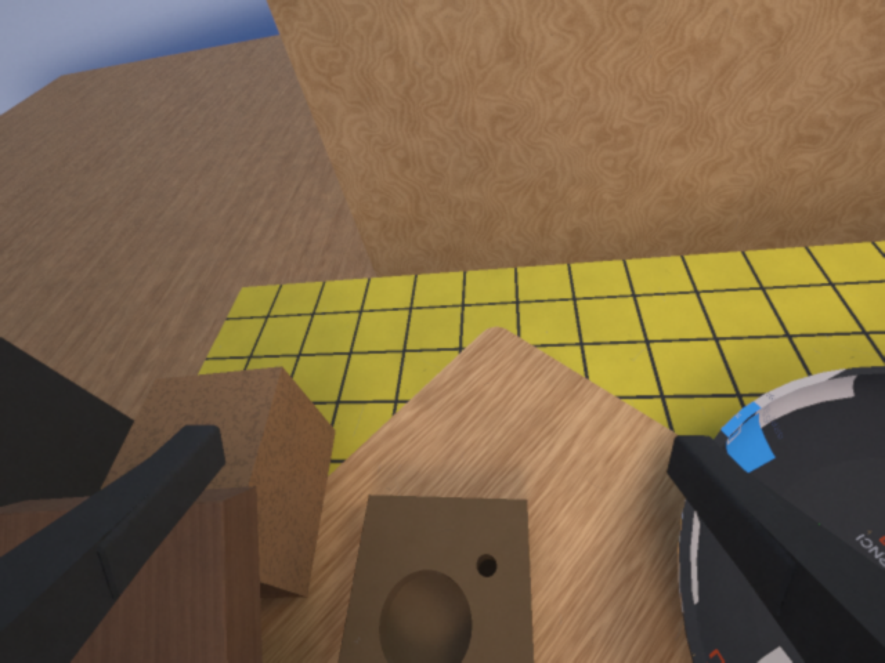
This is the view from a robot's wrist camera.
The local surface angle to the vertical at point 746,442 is 43°.
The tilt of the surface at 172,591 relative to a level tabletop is 32°.
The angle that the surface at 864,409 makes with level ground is 38°.
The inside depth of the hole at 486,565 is 1.1 cm.
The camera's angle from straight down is 40°.
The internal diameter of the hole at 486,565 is 0.9 cm.
